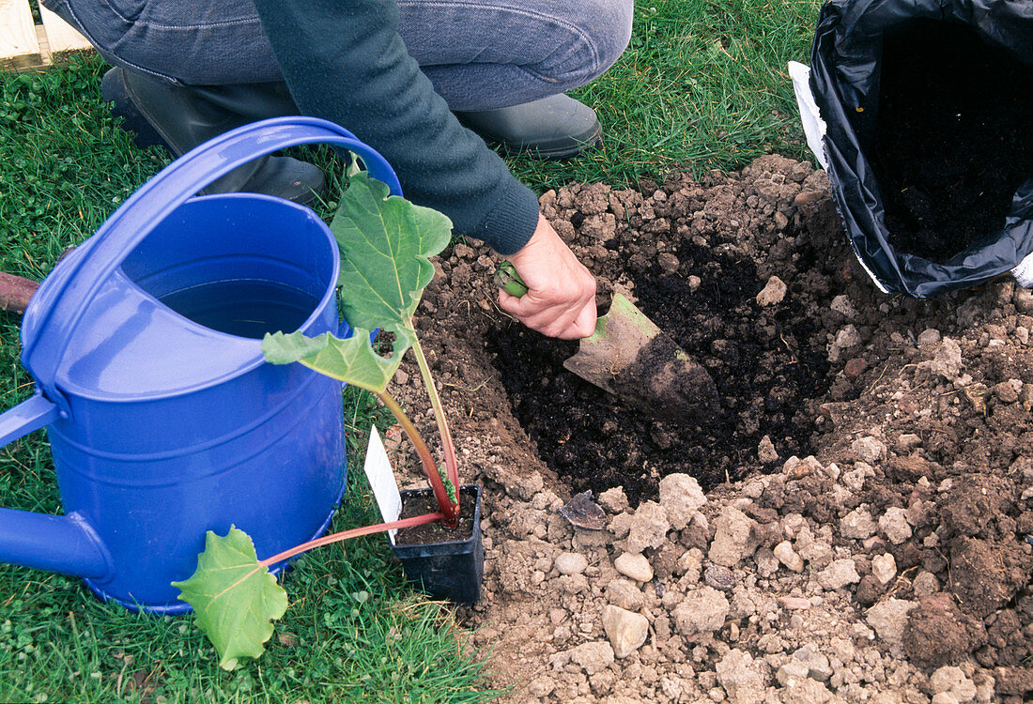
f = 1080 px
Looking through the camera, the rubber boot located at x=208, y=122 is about 1181 mm away.
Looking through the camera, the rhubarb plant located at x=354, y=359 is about 784 mm away.
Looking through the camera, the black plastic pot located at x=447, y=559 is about 912 mm away.
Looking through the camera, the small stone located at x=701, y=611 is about 928 mm away.
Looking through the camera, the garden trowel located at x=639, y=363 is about 1157 mm away.
